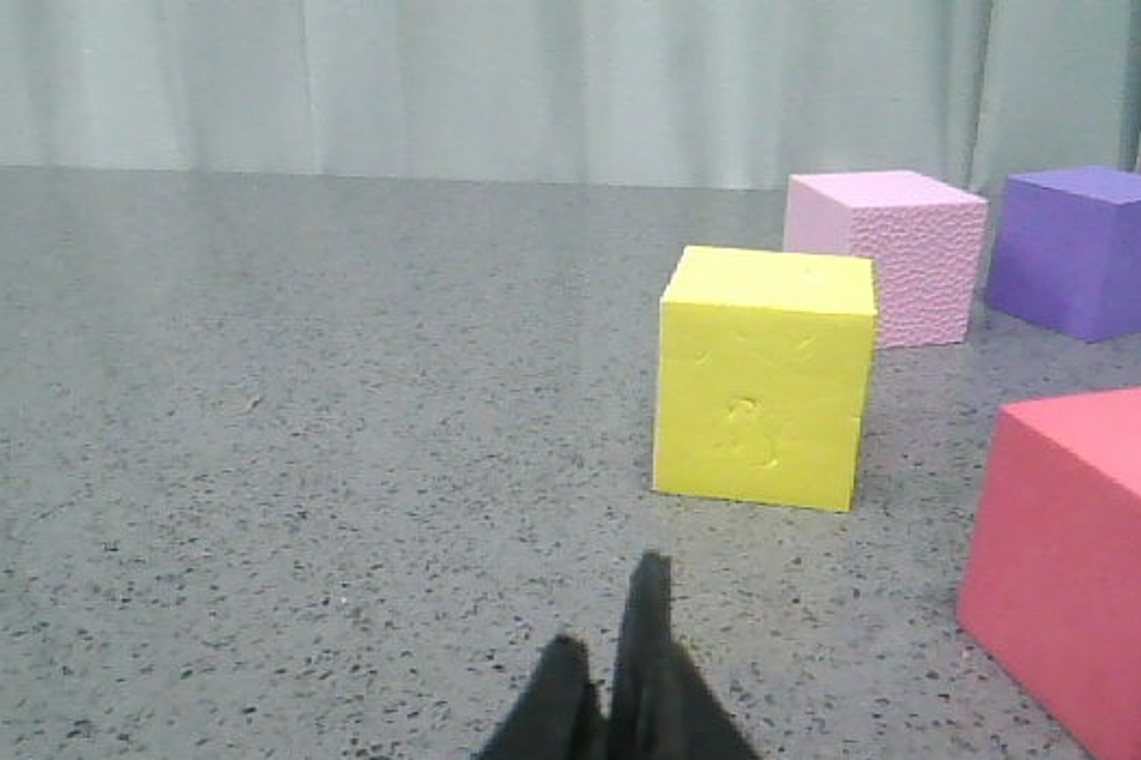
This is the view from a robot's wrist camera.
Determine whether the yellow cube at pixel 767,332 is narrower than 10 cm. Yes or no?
Yes
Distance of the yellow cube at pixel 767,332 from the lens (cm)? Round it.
About 30 cm
